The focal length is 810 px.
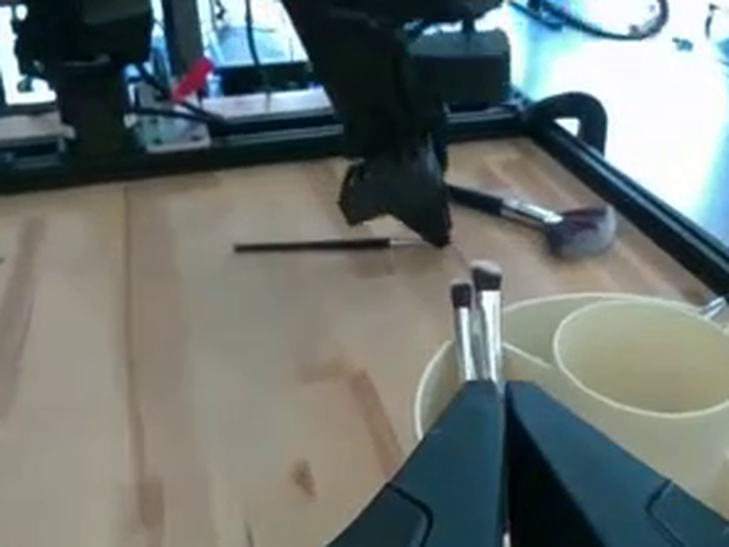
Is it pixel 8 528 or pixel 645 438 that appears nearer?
pixel 645 438

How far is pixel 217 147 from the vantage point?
0.676 m

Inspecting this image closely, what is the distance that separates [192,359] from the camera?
1.488ft

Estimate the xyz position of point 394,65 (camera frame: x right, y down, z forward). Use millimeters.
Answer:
(18, -116, 453)

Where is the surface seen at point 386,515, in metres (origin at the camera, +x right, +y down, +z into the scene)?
(0.002, 0.021, 0.069)

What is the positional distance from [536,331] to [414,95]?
0.199m

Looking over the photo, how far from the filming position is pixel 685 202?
2498 millimetres

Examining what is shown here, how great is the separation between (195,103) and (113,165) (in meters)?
0.112

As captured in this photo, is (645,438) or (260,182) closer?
(645,438)

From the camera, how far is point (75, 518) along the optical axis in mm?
356

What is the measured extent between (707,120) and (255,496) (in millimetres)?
3186

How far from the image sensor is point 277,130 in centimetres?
72.6

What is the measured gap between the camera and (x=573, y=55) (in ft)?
12.748

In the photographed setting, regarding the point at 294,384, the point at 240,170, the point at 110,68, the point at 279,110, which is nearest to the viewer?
the point at 294,384

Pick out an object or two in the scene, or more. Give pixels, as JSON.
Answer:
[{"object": "holder", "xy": [692, 404]}]

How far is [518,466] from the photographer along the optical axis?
0.090m

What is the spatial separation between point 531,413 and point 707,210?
8.543ft

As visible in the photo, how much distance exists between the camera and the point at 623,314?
27.5cm
